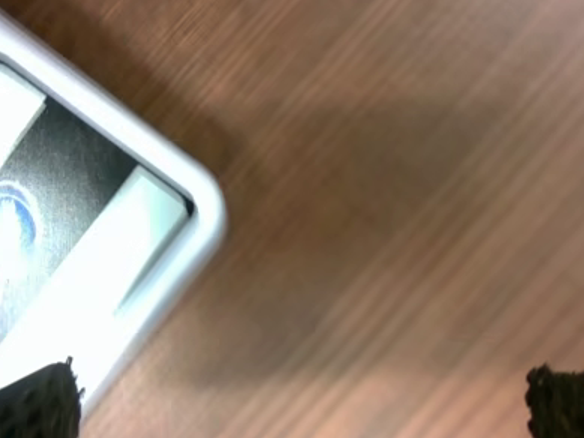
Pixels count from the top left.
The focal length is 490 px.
estimated depth of the spot at pixel column 560, row 224 (millimetres) ... 133
lens-to-spot at pixel column 63, row 123 distance (millimetres) ... 108
the spot at pixel column 263, row 101 depth from viewpoint (millimetres) ... 128
